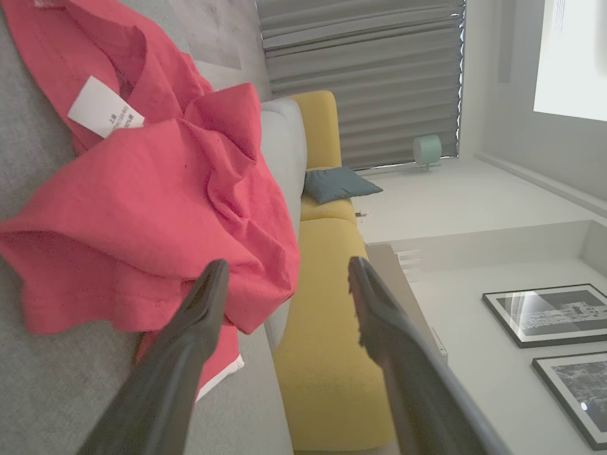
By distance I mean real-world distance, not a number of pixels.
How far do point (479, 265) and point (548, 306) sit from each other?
1.681 ft

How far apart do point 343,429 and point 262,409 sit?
20.95 inches

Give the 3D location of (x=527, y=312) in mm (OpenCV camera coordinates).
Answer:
(1183, 452, 1653)

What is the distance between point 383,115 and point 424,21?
952 millimetres

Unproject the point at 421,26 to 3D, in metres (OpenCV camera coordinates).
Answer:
(1.195, -2.050, 3.242)

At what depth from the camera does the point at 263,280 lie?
22.5 centimetres

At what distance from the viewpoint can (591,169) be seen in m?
2.310

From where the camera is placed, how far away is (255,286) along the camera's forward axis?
20.6cm

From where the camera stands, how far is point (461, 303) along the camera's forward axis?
184.7 centimetres

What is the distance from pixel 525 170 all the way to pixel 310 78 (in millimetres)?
2305

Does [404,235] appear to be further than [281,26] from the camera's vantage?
No

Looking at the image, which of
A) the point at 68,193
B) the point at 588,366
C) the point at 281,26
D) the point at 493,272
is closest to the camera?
the point at 68,193

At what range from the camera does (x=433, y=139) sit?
320.0 cm

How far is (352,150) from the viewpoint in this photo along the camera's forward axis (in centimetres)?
376.7

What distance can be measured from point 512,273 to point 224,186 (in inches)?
92.31

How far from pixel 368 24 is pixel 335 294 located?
3.150 metres

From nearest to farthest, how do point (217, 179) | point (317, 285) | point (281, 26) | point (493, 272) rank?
1. point (217, 179)
2. point (317, 285)
3. point (493, 272)
4. point (281, 26)

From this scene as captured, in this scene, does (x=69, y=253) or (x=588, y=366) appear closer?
(x=69, y=253)

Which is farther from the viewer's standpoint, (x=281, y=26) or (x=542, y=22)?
(x=281, y=26)

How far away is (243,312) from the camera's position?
0.676 ft

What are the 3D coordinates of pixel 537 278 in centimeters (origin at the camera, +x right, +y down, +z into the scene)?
(146.3, 32.0, 196.9)

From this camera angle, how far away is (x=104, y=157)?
13.8cm

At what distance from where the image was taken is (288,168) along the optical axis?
46.91 inches
